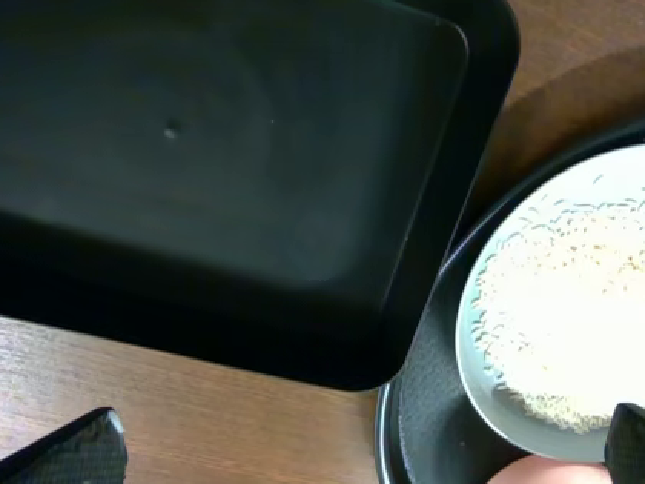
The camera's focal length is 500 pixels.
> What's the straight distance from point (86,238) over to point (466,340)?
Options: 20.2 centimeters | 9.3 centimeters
20.2 centimeters
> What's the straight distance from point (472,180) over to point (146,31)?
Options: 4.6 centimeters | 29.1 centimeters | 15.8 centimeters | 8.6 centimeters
15.8 centimeters
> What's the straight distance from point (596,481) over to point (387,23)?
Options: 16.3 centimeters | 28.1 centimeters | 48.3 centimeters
28.1 centimeters
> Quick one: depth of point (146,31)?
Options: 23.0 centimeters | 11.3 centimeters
23.0 centimeters
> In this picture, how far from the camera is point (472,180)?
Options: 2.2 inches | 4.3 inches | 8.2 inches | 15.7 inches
8.2 inches
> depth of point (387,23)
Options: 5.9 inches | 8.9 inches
8.9 inches
